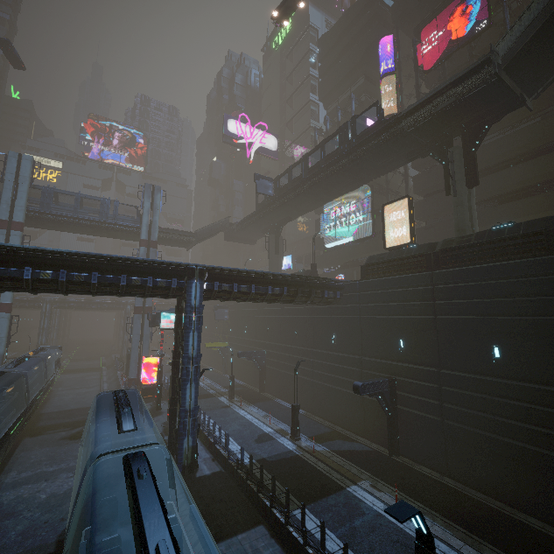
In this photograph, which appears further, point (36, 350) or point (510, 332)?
point (36, 350)

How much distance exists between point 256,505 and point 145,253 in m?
32.8

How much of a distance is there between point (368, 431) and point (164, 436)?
1539 cm

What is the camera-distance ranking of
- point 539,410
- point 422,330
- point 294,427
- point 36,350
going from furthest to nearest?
point 36,350, point 294,427, point 422,330, point 539,410

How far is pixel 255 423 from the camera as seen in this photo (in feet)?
78.7

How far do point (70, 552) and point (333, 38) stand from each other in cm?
6135

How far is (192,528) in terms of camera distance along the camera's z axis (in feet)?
36.5

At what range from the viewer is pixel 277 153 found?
66.7 meters

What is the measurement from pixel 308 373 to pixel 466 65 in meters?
35.1

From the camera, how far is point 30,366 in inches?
1062

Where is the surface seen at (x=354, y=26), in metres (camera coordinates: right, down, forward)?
(11.53, -37.04, 41.27)

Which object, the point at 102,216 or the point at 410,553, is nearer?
the point at 410,553

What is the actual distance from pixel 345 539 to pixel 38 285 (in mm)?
17927

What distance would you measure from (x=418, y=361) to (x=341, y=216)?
85.0 feet

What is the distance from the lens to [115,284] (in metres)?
15.4

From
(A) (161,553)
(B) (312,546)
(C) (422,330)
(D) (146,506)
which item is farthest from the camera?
(C) (422,330)

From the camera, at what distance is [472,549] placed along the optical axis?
11.1 metres

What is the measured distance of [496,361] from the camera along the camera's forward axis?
14.7 metres

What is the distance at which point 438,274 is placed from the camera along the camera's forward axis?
57.0ft

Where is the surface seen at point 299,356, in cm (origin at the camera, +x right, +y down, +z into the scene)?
(234, 815, 2873)

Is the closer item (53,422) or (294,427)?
(294,427)

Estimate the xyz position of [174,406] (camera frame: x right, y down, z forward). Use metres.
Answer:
(-6.70, 8.47, 18.36)

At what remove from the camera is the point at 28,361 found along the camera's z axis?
26.9 m
